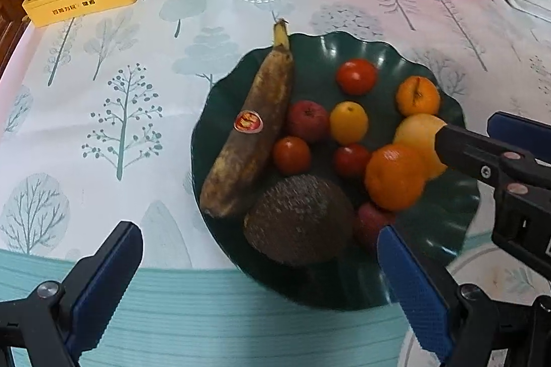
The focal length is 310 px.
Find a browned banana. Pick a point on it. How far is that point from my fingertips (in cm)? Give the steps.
Where the fingertips would meet: pixel (256, 222), depth ≈ 13.1 cm
Browned banana: pixel (228, 185), depth ≈ 19.8 cm
Forward = object depth - fingertip depth = 19.8 - 13.1 = 6.7 cm
Right of the fingertips ≈ -1.8 cm
Down from the fingertips ≈ -0.6 cm
Total distance = sqrt(forward^2 + right^2 + down^2) = sqrt(6.7^2 + (-1.8)^2 + (-0.6)^2) = 7.0 cm
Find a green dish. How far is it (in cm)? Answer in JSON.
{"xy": [349, 280], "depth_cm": 19.7}
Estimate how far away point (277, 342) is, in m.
0.189
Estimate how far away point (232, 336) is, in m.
0.192
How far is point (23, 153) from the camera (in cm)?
26.5
